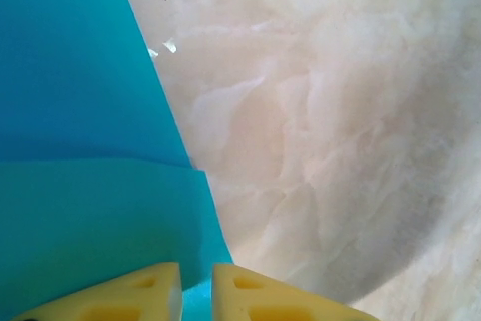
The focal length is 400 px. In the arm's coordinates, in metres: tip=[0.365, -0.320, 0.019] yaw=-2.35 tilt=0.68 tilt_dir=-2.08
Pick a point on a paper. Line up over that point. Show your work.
Paper: pixel (9, 93)
Going straight down, the gripper lands at: (191, 277)
Offset right in the image ≈ -0.035 m
Offset up in the image ≈ 0.048 m
Image right, in the arm's axes = (cos(yaw), sin(yaw)) = (cos(-2.35), sin(-2.35)) = (-0.703, -0.711)
Image up, in the arm's axes = (-sin(yaw), cos(yaw)) = (0.711, -0.703)
Move = offset right · image right + offset up · image up = -0.035 · (-0.703, -0.711) + 0.048 · (0.711, -0.703) = (0.059, -0.009) m
Goal = tip + move = (0.365, -0.320) + (0.059, -0.009) = (0.424, -0.329) m
Distance to move = √(0.059² + (-0.009)²) = 0.060 m
Lined up already (within 0.02 m)? 0.060 ≥ 0.02, so no
